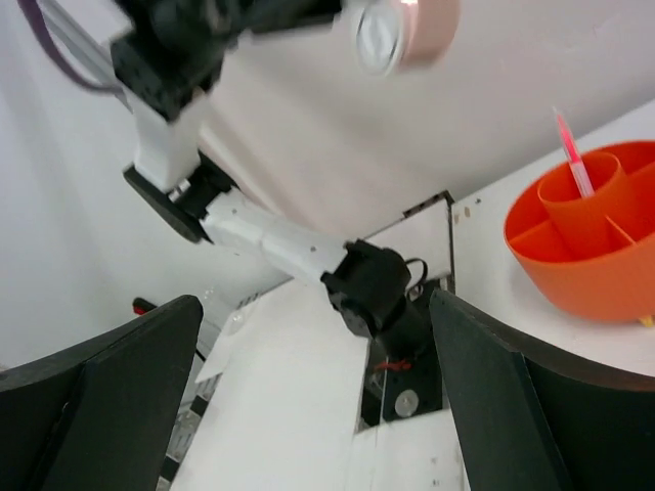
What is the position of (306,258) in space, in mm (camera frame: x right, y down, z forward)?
(-24, 10, 437)

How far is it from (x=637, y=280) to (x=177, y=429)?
742mm

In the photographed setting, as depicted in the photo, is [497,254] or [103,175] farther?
[103,175]

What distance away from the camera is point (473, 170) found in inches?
26.28

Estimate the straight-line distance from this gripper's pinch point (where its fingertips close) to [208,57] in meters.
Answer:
0.219

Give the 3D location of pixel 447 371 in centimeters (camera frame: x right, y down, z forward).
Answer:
(3.8, 3.9, 12.9)

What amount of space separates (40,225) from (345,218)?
0.802 meters

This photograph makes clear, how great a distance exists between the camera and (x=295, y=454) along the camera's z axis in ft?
1.632

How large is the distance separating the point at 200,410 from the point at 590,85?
2.672 ft

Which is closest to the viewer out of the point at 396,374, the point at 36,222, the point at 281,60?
the point at 396,374

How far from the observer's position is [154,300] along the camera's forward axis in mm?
1119

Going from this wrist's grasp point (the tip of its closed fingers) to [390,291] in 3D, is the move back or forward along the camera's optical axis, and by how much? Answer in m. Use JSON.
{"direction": "forward", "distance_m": 0.264}

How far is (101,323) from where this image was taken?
4.039 ft

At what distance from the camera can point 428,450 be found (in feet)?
1.242

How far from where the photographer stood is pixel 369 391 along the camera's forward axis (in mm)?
491

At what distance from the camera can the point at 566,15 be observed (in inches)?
20.22

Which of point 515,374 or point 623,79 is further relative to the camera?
point 623,79

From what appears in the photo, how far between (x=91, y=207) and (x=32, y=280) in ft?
1.362

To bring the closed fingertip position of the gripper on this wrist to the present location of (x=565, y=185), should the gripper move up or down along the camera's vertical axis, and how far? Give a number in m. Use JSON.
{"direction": "up", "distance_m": 0.074}

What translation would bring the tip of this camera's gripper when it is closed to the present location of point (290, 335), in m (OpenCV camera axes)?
(-0.065, 0.136, 0.575)

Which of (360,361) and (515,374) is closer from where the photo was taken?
(515,374)

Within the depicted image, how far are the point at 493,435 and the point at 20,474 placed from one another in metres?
0.093

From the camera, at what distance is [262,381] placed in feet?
2.224

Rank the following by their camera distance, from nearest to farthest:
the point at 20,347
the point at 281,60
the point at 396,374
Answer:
1. the point at 396,374
2. the point at 281,60
3. the point at 20,347

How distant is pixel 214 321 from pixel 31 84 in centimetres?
59.1

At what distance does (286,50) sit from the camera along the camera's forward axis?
619mm

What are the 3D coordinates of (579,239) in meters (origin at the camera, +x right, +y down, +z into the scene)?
(0.204, -0.007, 0.327)
